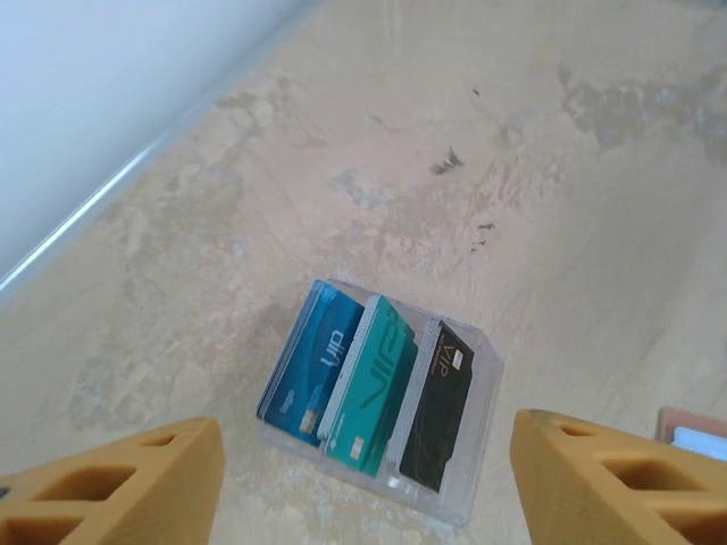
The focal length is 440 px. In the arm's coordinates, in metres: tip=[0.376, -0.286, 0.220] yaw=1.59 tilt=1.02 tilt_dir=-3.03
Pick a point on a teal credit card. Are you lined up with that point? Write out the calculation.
Teal credit card: at (361, 411)
Where the gripper would land if lowered straight down: (410, 502)
Gap right in the picture ≈ -0.022 m
Gap up in the picture ≈ 0.042 m
Picture right, in the arm's axes = (cos(yaw), sin(yaw)) = (cos(1.59), sin(1.59)) = (-0.019, 1.000)
Picture up, in the arm's axes = (-sin(yaw), cos(yaw)) = (-1.000, -0.019)
Move = gap right × picture right + gap up × picture up = -0.022 × (-0.019, 1.000) + 0.042 × (-1.000, -0.019) = (-0.042, -0.023) m
New position = tip + move = (0.376, -0.286) + (-0.042, -0.023) = (0.334, -0.309) m
Distance to move = √((-0.042)² + (-0.023)²) = 0.048 m
Lined up (within 0.02 m)? 0.048 ≥ 0.02, so no
